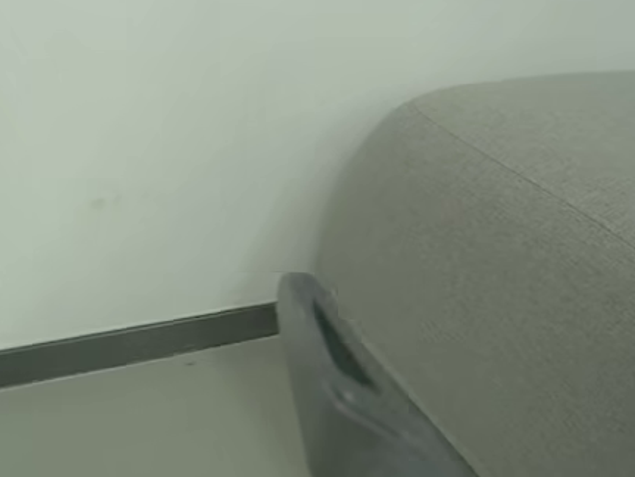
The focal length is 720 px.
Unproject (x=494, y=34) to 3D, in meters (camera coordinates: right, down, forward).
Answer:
(0.174, -0.207, 0.803)

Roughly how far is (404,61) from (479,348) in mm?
313

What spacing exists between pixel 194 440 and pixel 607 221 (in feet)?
1.348

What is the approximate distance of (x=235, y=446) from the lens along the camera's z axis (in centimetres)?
71.3

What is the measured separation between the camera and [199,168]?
69.6 centimetres

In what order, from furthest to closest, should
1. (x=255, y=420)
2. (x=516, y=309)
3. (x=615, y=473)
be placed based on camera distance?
1. (x=255, y=420)
2. (x=516, y=309)
3. (x=615, y=473)

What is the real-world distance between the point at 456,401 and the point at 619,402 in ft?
0.452

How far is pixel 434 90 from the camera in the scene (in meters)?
0.759

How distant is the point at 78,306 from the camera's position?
2.303 feet

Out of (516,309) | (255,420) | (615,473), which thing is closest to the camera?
(615,473)

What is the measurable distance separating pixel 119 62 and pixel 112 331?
29.6 cm

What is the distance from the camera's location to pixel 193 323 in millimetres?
796

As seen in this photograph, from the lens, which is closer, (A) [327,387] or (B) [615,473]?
(A) [327,387]

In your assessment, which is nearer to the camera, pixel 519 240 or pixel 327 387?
pixel 327 387

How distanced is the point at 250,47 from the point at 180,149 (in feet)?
0.365

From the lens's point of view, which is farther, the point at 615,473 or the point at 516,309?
the point at 516,309

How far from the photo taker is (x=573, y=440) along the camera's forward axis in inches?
20.81

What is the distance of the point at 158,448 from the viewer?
0.685 meters

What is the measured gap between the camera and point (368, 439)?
3.64 inches

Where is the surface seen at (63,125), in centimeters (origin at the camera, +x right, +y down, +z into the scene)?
(-21.7, -10.0, 59.6)

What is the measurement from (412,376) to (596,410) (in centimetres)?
17.0

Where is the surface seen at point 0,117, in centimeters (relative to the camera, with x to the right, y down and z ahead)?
(-26.1, -10.4, 56.0)

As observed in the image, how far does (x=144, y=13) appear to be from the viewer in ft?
1.927
